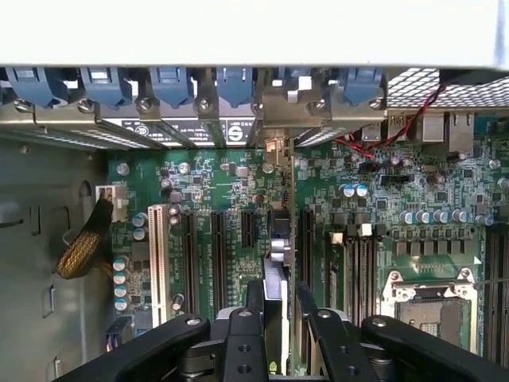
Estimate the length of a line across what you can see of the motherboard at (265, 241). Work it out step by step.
Physical size ~ 27.4 cm
Endpoints: (113, 246), (488, 235)
Size in pixels = sqrt((488 - 113)**2 + (246 - 235)**2) = 375 px
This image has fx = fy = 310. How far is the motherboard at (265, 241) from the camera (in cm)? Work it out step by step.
Depth = focal length * physical size / size in pixels = 310 * 27.4 / 375 = 22.7 cm
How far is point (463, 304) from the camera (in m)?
0.23
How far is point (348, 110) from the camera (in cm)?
11.1
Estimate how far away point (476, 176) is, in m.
0.23
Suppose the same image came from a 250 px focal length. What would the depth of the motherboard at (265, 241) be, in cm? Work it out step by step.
Depth = focal length * physical size / size in pixels = 250 * 27.4 / 375 = 18.3 cm
